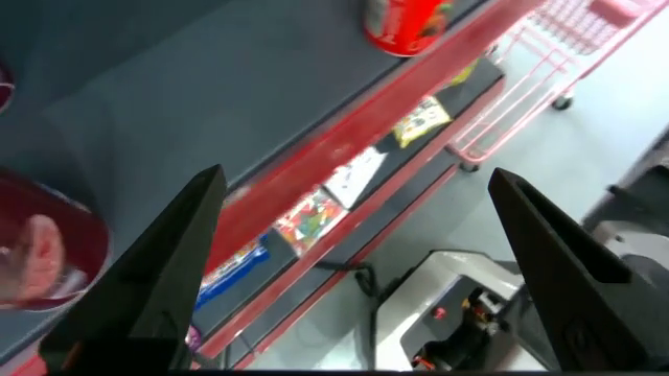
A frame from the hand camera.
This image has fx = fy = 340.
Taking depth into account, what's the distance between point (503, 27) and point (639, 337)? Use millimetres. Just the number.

337

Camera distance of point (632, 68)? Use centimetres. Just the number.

150.2

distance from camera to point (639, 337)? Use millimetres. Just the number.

67

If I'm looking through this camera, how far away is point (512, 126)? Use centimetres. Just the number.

124.0

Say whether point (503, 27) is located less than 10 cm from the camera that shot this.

No.

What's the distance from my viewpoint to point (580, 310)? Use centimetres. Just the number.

8.1

